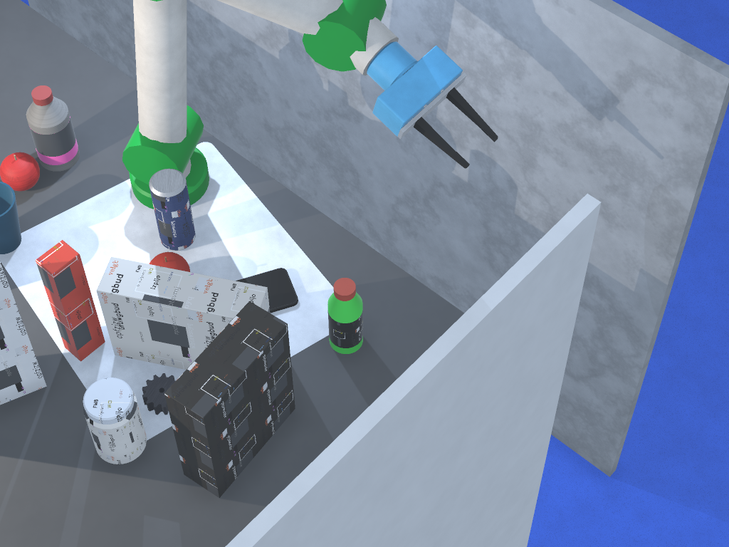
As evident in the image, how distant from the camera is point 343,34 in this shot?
1.818 metres

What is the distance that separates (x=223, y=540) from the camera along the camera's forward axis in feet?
5.726

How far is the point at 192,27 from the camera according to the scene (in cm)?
260.9

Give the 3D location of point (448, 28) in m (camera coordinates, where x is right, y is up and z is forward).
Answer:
(0.127, 0.373, 2.052)

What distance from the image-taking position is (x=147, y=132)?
196.5cm

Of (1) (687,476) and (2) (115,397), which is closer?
(2) (115,397)

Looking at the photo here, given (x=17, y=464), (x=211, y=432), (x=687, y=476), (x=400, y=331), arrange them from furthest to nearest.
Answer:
(x=687, y=476) > (x=400, y=331) > (x=17, y=464) > (x=211, y=432)

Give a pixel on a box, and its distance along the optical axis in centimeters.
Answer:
[232,398], 165.7 centimeters

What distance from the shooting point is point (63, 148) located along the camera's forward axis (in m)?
2.082

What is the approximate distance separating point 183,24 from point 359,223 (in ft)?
2.951

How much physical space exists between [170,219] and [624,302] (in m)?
0.748

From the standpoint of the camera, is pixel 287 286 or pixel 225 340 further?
pixel 287 286

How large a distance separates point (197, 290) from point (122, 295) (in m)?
0.099

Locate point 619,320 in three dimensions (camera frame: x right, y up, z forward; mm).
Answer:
(420, -78, 2229)

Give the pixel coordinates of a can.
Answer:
[172, 209]

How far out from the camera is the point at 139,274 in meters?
1.801

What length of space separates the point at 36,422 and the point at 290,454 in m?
0.354

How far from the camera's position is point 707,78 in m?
1.740

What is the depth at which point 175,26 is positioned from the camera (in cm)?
178.7
